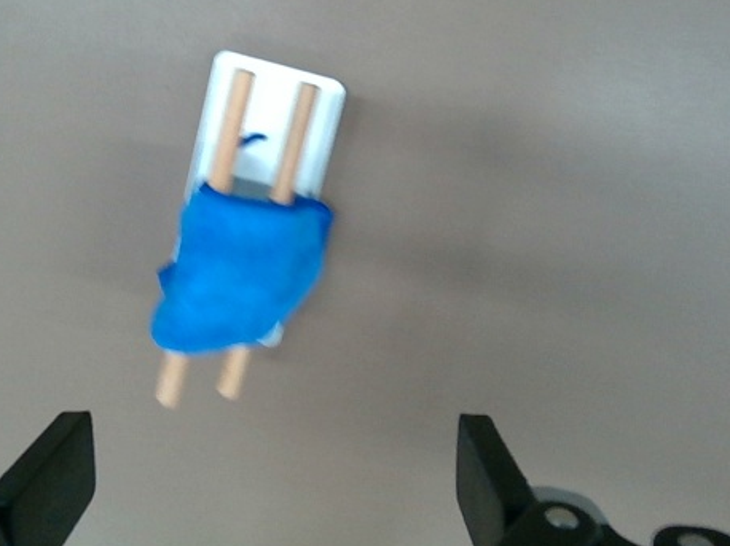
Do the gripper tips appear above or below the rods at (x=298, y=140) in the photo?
below
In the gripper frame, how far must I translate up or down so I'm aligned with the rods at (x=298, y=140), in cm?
9.2 cm up
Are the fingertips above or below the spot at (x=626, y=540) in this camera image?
above
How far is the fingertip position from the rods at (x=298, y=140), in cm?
27.1 cm
